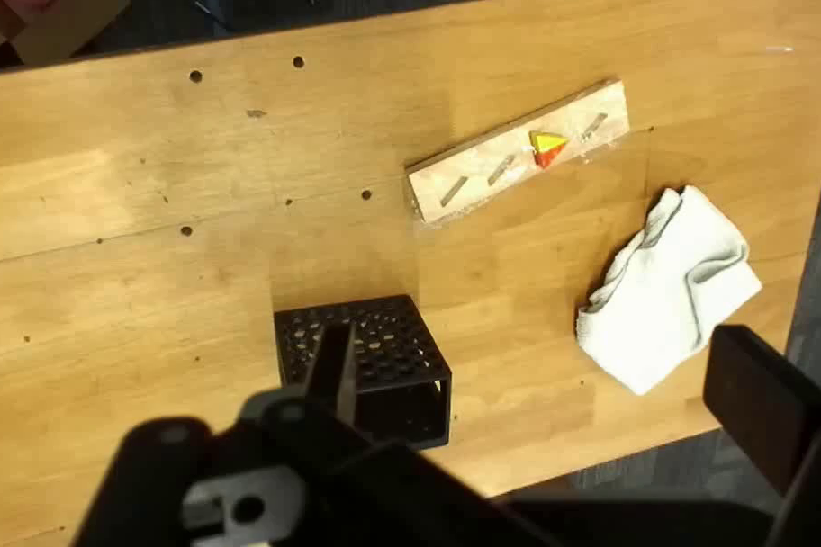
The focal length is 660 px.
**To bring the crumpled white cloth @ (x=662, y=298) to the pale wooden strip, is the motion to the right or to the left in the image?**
left

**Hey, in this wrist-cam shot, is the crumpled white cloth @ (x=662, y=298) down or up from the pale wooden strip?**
down

